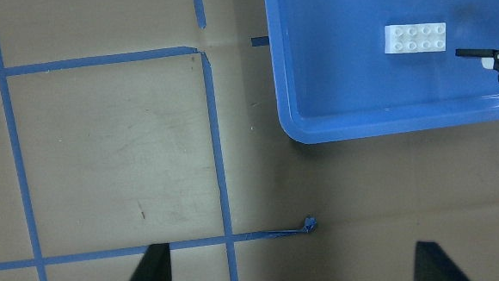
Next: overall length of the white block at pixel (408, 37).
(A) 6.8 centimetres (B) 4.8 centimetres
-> A
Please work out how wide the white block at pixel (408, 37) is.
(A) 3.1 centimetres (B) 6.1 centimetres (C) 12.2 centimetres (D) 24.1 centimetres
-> A
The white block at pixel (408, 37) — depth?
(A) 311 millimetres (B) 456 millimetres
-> B
